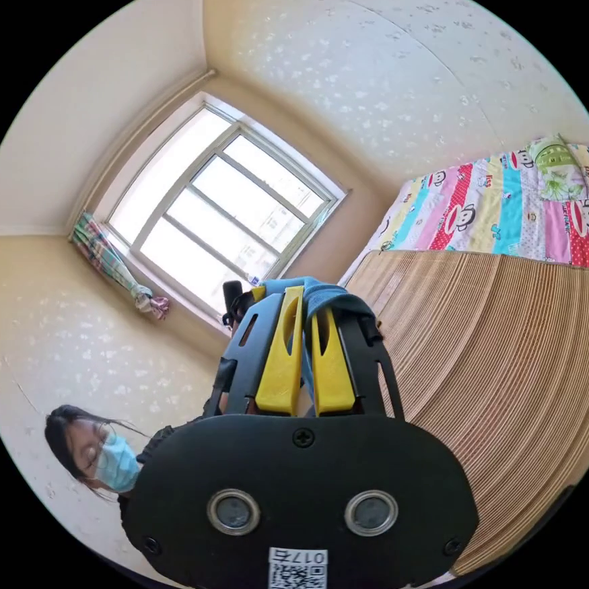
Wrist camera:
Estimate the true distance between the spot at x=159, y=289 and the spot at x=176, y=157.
1.35m
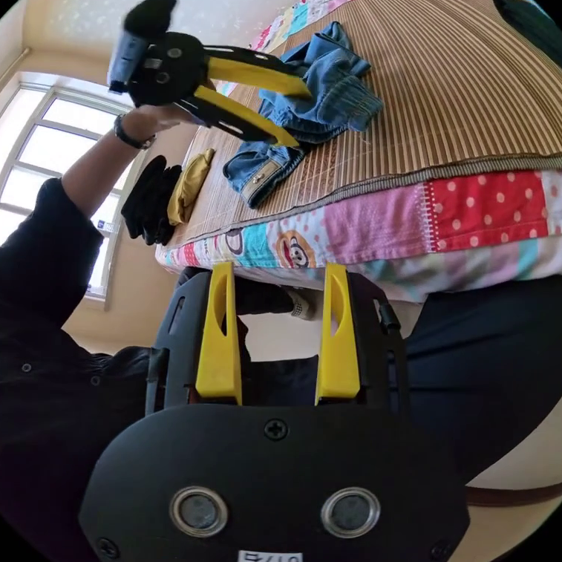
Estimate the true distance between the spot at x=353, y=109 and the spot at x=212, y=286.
0.21m
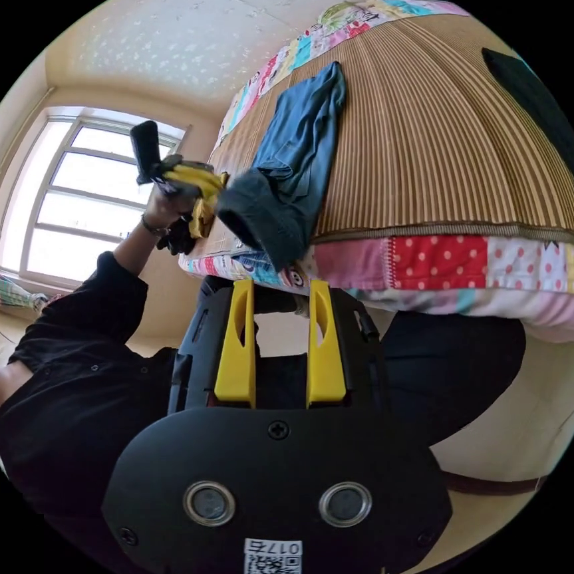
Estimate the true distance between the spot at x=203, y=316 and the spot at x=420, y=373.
0.20m
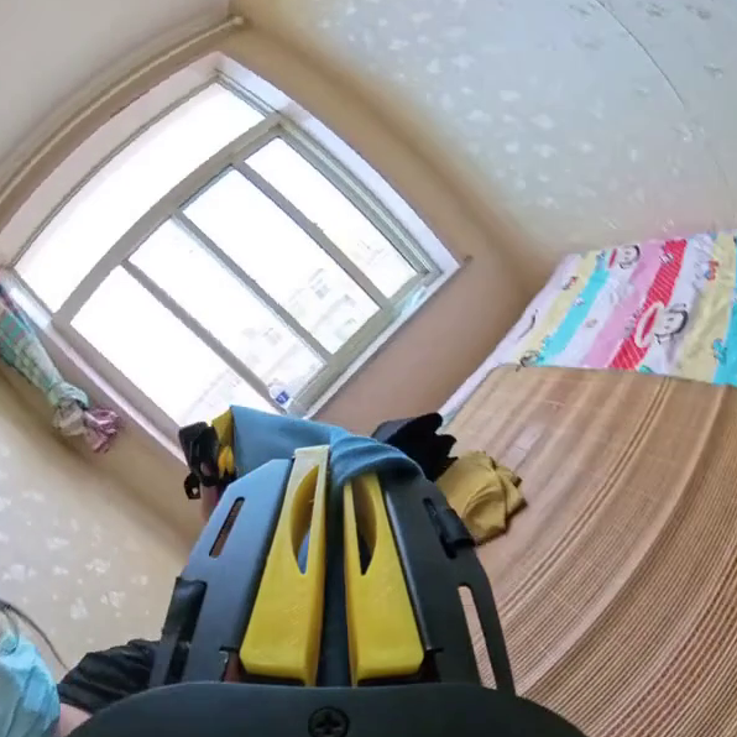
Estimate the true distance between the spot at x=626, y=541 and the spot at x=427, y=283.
1.57m
